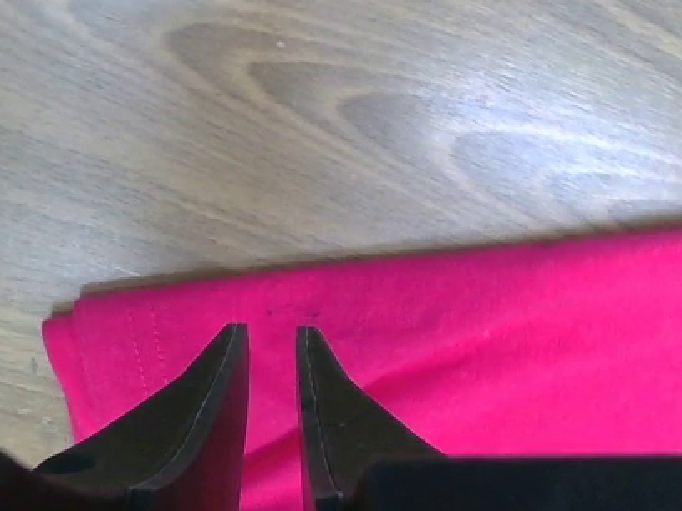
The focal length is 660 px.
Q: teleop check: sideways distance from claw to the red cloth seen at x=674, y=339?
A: 12.5 cm right.
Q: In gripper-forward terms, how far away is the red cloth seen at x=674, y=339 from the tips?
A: I'd say 3.0 cm.
